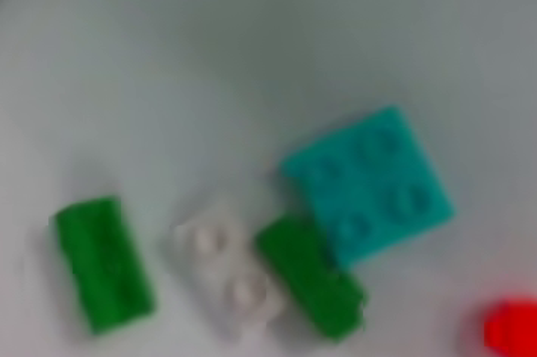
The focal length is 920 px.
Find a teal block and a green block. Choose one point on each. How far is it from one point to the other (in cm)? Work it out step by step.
Teal block: at (366, 183), depth ≈ 22.2 cm
Green block: at (91, 233), depth ≈ 22.0 cm
Gap across the image ≈ 6.7 cm
Depth gap = 22.2 - 22.0 = 0.2 cm
Total distance = √(gap across the image² + depth gap²) = √(6.7² + 0.2²) = 6.7 cm
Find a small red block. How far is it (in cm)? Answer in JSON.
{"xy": [522, 324], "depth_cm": 21.1}
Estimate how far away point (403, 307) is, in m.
0.225
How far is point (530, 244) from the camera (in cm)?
22.6
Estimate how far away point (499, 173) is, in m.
0.230
